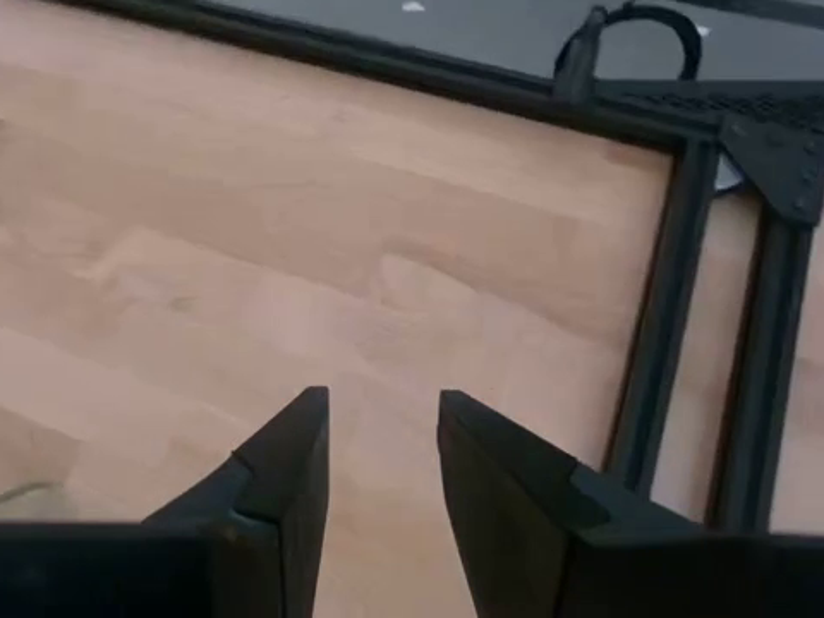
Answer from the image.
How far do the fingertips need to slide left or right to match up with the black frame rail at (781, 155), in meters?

Right: 0.259 metres.

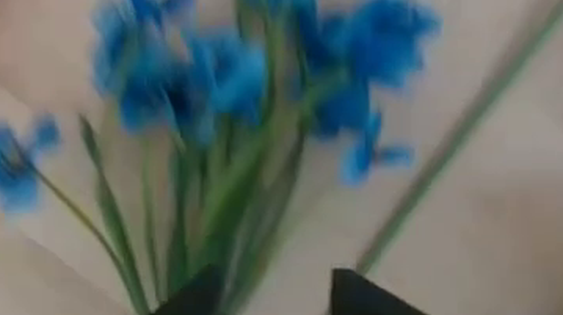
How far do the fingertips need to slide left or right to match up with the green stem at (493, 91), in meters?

Right: 0.099 metres.

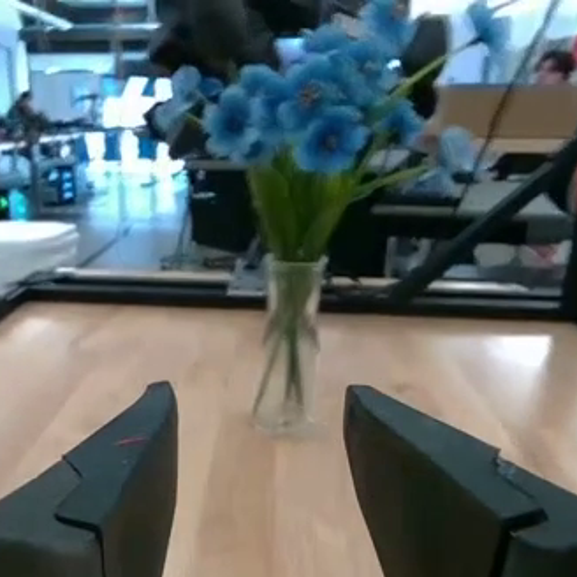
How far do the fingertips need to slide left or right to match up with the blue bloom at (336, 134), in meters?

Right: 0.060 metres.

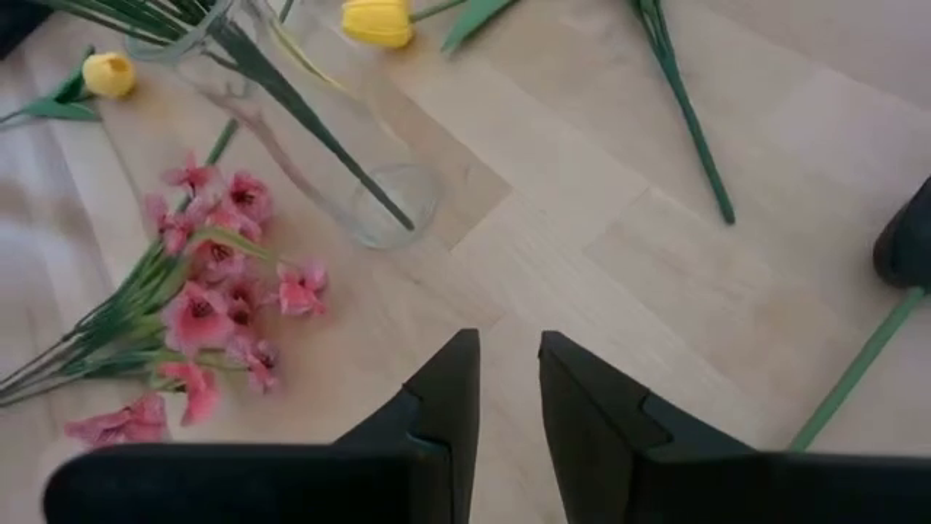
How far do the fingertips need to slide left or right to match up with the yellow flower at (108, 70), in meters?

Left: 0.302 metres.

